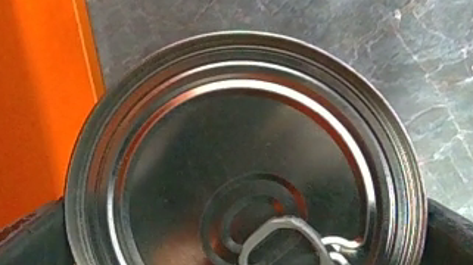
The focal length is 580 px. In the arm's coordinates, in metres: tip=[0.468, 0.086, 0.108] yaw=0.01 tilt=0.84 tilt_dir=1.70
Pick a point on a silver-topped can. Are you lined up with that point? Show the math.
Silver-topped can: at (217, 167)
Going straight down, the gripper lands at: (240, 219)
Gap right in the image ≈ -0.004 m
Gap up in the image ≈ 0.015 m
Image right, in the arm's axes = (cos(yaw), sin(yaw)) = (cos(0.01), sin(0.01)) = (1.000, 0.010)
Image up, in the arm's axes = (-sin(yaw), cos(yaw)) = (-0.010, 1.000)
Move = gap right × image right + gap up × image up = -0.004 × (1.000, 0.010) + 0.015 × (-0.010, 1.000) = (-0.004, 0.015) m
New position = tip + move = (0.468, 0.086) + (-0.004, 0.015) = (0.464, 0.101) m
Length of the move = √((-0.004)² + 0.015²) = 0.016 m
Lined up (within 0.02 m)? 0.016 < 0.02, so yes
